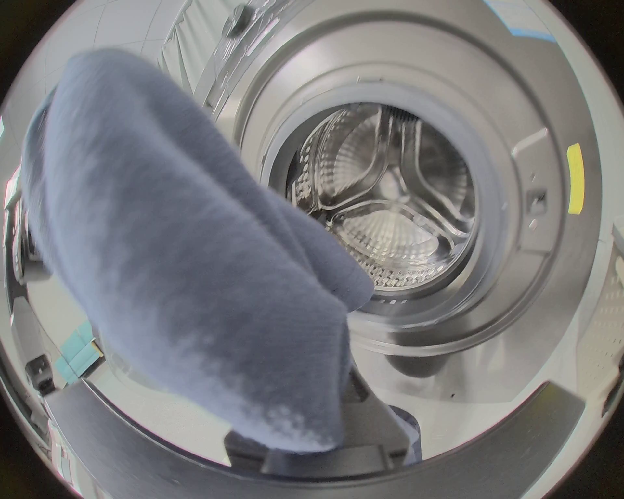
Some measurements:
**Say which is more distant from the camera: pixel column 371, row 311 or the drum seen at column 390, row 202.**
The drum seen at column 390, row 202.

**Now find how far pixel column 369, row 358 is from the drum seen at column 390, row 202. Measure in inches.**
~15.3 inches.

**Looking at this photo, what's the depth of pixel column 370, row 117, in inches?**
~14.0 inches.

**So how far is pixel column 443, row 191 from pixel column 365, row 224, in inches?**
~9.5 inches.

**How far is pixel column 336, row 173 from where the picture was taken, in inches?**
~19.0 inches.

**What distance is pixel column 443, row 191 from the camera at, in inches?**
~13.2 inches.

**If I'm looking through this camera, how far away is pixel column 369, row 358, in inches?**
~12.1 inches.

